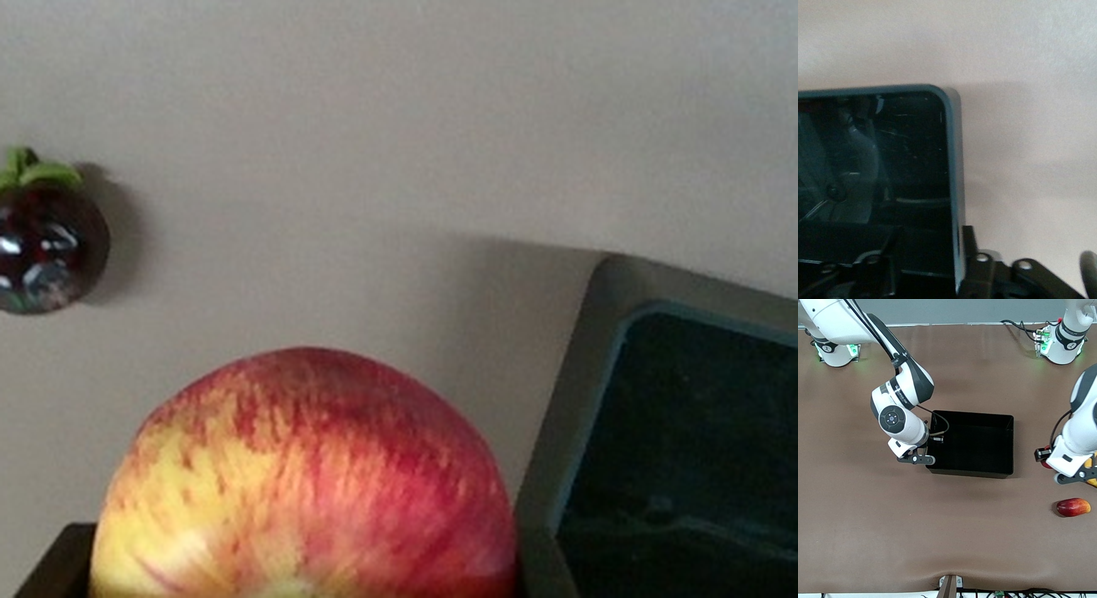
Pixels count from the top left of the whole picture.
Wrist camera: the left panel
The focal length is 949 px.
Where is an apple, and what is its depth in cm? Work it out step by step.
Pixel: (303, 587)
Edges: (91, 583), (513, 583)
Size in pixels = 513 - 91 = 422 px
Real size ≈ 6.1 cm
Distance from the camera = focal length * real size / size in pixels = 949 * 6.1 / 422 = 13.7 cm
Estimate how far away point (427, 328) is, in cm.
43.2
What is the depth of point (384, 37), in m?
0.40
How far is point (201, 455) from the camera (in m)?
0.14
